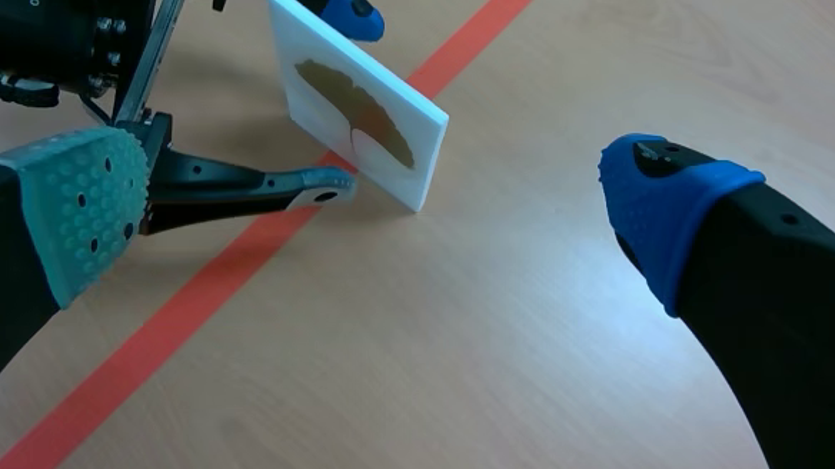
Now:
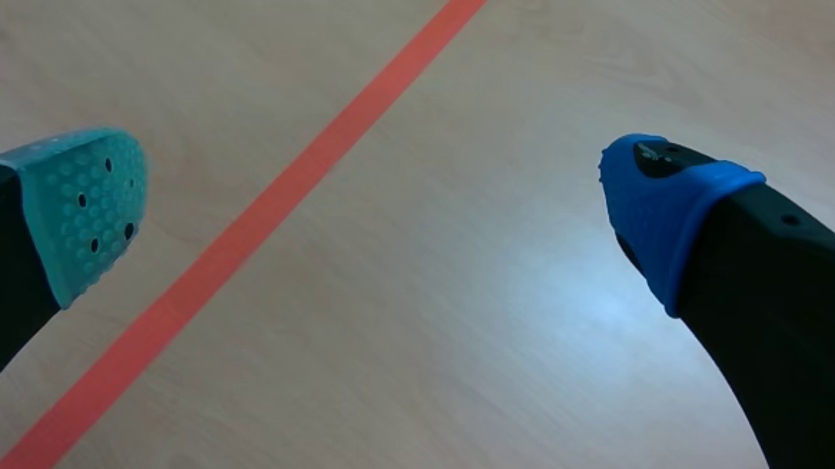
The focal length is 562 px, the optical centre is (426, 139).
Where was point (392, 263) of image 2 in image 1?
[448, 243]
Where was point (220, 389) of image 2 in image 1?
[271, 357]
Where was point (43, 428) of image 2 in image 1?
[98, 380]
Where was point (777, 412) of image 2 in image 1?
on the gripper
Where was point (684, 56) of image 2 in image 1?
[762, 49]
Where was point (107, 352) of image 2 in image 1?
[161, 311]
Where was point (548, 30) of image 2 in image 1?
[619, 12]
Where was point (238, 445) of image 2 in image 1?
[287, 414]
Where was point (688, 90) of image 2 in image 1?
[765, 85]
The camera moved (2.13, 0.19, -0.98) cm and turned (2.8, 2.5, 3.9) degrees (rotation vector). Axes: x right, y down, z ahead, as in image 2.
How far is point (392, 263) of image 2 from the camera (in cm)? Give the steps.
Same point in image 1: (448, 243)
Lens distortion: small
With the camera's turn undone = (448, 243) rotated by (-2.8, -2.5, -3.9) degrees = (432, 271)
Shift in x = 432 - 392 = 40 px
Pixels from centre = 432 - 426 = 6 px
Depth = (focal length × move right - pixels from centre × move ahead) / shift = (562 × 2.13 - 6 × (-0.98)) / 40 = (1197.06 - (-5.88)) / 40 = 1202.94 / 40 = 30.1 cm
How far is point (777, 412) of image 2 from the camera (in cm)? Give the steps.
Same point in image 1: it moves with the camera, so can't triangulate
Estimated depth ≈ 7.2 cm
